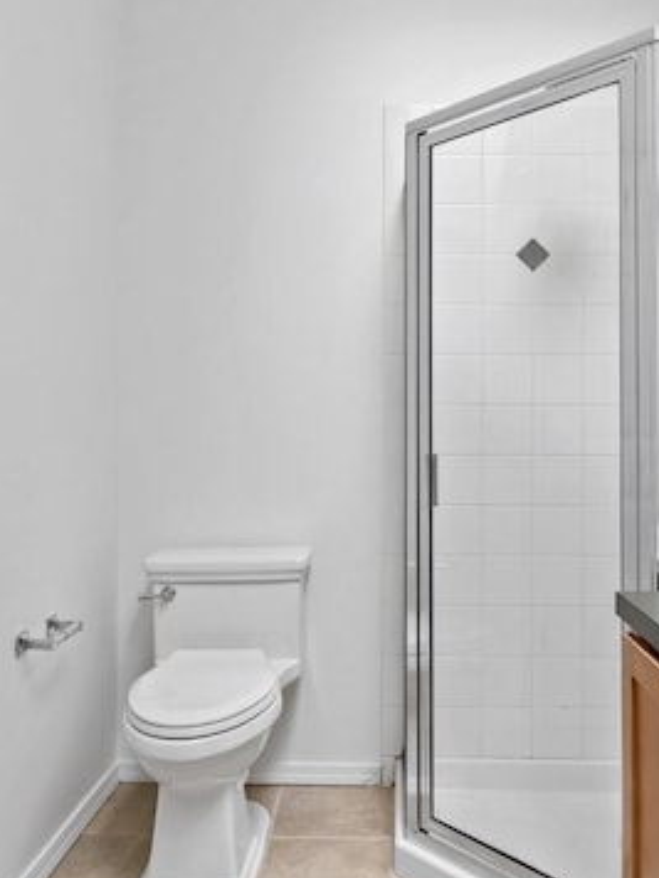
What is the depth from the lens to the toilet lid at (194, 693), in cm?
176.0
